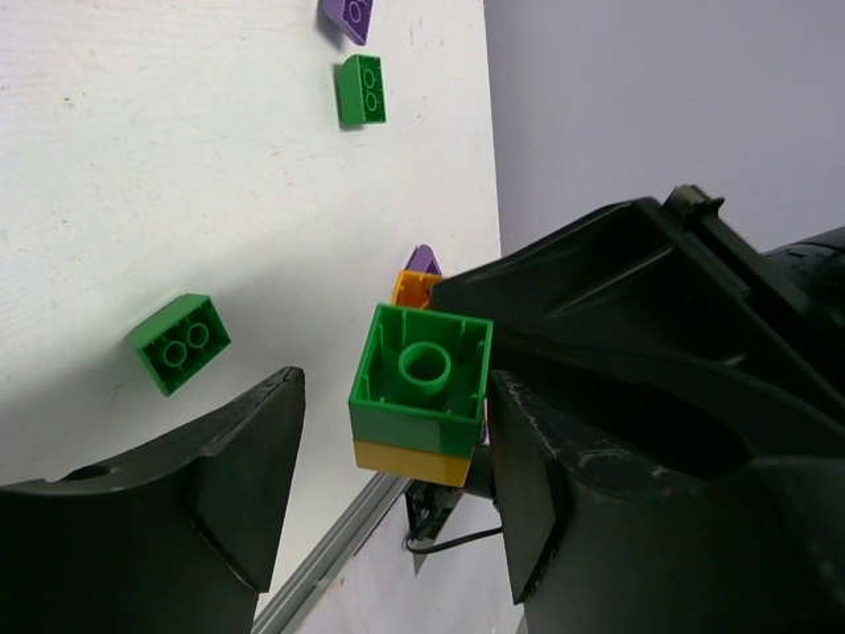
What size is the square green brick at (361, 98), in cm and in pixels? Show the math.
Actual span: about 4.9 cm
Edge pixels: (358, 54), (363, 124)
Span in the image = sqrt((363 - 358)^2 + (124 - 54)^2) = 70 px
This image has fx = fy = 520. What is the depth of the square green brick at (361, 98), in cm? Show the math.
Depth = focal length * actual span / span in the image = 520 * 4.9 / 70 = 36.4 cm
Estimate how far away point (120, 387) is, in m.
0.26
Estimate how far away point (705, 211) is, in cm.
17.2
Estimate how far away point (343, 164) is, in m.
0.40
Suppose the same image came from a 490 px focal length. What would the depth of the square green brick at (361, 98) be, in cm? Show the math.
Depth = focal length * actual span / span in the image = 490 * 4.9 / 70 = 34.3 cm
